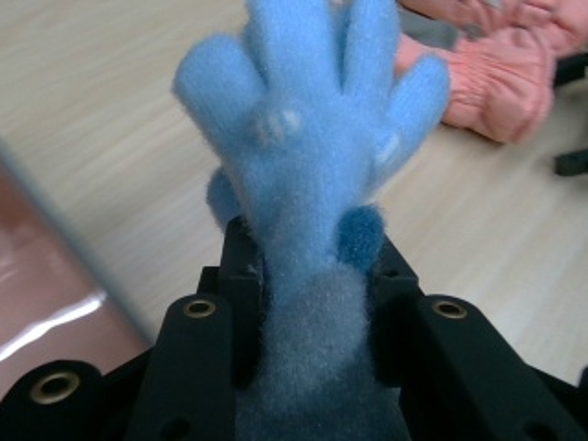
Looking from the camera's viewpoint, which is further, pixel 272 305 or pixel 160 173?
pixel 160 173

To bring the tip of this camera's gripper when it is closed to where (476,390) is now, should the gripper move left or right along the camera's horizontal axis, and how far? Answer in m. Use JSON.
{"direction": "right", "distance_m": 0.023}

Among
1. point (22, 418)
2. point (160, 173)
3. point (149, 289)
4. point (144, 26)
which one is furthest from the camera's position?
point (144, 26)

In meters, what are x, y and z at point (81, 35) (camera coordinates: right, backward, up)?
(-0.158, -0.285, 0.138)

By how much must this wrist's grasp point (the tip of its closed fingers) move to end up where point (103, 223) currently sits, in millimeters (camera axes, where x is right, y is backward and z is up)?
(-115, -117, 6)

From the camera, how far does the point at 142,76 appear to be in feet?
0.919

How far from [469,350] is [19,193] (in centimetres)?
25.2

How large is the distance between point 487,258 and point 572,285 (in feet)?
0.195

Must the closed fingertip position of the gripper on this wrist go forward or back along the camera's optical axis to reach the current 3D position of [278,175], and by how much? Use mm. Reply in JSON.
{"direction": "back", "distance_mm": 27}

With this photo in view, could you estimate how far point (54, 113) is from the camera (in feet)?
0.833

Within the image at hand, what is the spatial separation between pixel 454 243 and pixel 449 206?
0.091 ft

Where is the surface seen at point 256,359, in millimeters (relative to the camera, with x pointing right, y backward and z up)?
(-8, -78, -27)

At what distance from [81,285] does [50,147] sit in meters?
0.096

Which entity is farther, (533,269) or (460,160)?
(460,160)

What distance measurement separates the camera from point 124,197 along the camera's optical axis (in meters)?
0.239

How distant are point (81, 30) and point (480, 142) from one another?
0.315 meters

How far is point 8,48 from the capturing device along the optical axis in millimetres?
268

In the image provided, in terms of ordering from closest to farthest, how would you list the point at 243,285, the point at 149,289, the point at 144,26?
the point at 243,285 → the point at 149,289 → the point at 144,26

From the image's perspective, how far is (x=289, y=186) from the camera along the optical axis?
86 mm

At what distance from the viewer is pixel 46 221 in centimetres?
22.3

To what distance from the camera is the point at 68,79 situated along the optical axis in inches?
10.50

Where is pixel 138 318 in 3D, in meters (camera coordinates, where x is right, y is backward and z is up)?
(-0.085, -0.212, -0.054)

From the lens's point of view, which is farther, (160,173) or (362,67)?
(160,173)

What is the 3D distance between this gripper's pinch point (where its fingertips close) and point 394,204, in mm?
176

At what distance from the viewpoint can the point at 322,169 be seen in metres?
0.085

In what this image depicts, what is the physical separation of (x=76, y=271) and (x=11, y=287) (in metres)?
0.033

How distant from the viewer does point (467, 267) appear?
267 mm
